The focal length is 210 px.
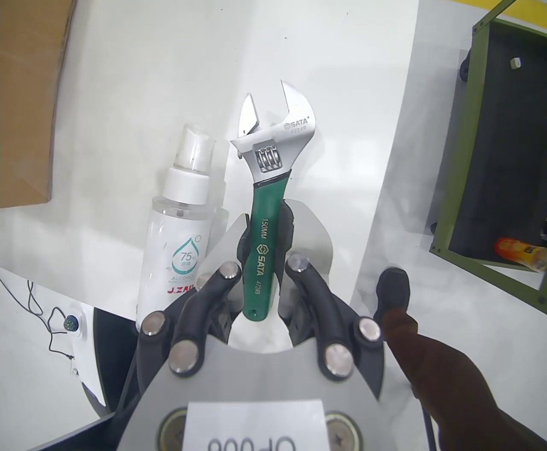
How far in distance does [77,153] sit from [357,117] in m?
0.218

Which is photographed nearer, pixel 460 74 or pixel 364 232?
pixel 364 232

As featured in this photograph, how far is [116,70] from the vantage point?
14.6 cm

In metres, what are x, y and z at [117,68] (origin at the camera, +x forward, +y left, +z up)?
(0.145, 0.110, 0.112)

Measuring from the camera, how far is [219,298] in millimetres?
78

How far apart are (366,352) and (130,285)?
187 mm

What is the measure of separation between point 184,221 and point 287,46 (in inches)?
5.01

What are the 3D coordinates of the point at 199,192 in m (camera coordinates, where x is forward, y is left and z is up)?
(0.131, 0.042, 0.016)

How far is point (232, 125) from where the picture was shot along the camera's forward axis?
138mm

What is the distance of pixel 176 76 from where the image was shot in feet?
0.455

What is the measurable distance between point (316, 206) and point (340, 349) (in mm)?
93

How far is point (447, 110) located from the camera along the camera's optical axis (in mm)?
613

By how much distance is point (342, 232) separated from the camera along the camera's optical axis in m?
0.136

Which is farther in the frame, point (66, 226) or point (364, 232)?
point (66, 226)

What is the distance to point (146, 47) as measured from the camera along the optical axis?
139mm

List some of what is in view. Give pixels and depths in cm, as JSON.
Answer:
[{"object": "adjustable wrench", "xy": [267, 179], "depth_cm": 11.4}, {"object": "small spray bottle", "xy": [180, 230], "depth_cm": 12.6}]

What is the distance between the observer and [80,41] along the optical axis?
0.147 m
